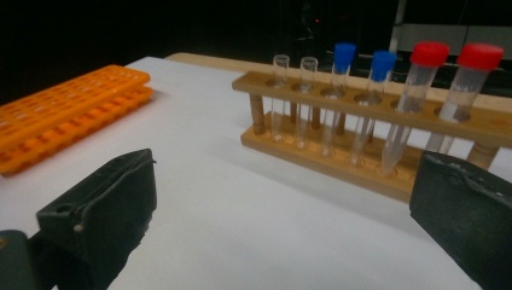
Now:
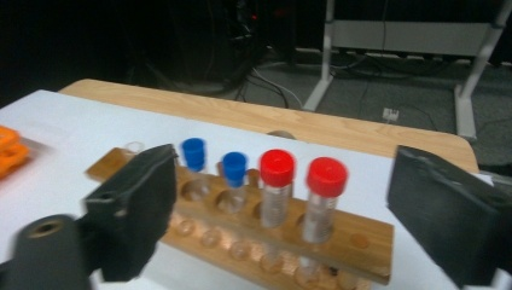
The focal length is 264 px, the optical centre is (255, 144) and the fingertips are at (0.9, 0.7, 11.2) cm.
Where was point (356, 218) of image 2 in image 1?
[492, 111]
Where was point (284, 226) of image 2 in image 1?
[421, 113]
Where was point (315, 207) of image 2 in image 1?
[459, 90]
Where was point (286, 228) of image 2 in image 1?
[423, 114]
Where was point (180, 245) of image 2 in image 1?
[297, 156]
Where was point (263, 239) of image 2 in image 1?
[399, 122]
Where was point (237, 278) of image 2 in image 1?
[350, 184]
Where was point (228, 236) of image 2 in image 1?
[342, 151]
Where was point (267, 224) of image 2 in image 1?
[404, 111]
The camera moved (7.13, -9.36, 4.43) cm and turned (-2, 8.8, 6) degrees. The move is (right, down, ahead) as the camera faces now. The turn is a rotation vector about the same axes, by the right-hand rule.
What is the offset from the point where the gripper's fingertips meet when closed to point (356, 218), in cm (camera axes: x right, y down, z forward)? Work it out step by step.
Same point in image 1: (492, 111)
Lens distortion: small
Without the rotation = (492, 111) rotated by (2, -8.8, -6) degrees = (424, 86)
Disparity in y = 86 - 218 = -132 px
Pixels from centre = 86 - 144 = -58 px
Depth = (focal length * move down - pixels from centre * move ahead) / disparity = (264 * (-9.36) - (-58) * 4.43) / (-132) = (-2471.04 - (-256.94)) / (-132) = -2214.1 / (-132) = 16.8 cm
Right of the camera = (x - centre x) * depth / focal length = (356 - 255) * 16.8 / 264 = 6.4 cm
Down from the camera = (y - centre y) * depth / focal length = (218 - 144) * 16.8 / 264 = 4.7 cm
From the fingertips = (right, down, depth) - fingertips = (6.4, 4.7, 16.8) - (0.9, 0.7, 11.2) = (5.5, 4.0, 5.6) cm
Between the fingers? no
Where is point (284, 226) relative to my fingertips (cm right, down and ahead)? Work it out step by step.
Same point in image 1: (421, 113)
Lens distortion: small
Without the rotation = (421, 113) rotated by (2, -8.8, -6) degrees = (366, 92)
Disparity in y = 92 - 226 = -134 px
Pixels from centre = 92 - 144 = -52 px
Depth = (focal length * move down - pixels from centre * move ahead) / disparity = (264 * (-9.36) - (-52) * 4.43) / (-134) = (-2471.04 - (-230.36)) / (-134) = -2240.68 / (-134) = 16.7 cm
Right of the camera = (x - centre x) * depth / focal length = (284 - 255) * 16.7 / 264 = 1.8 cm
Down from the camera = (y - centre y) * depth / focal length = (226 - 144) * 16.7 / 264 = 5.2 cm
From the fingertips = (right, down, depth) - fingertips = (1.8, 5.2, 16.7) - (0.9, 0.7, 11.2) = (0.9, 4.5, 5.5) cm
Between the fingers? no
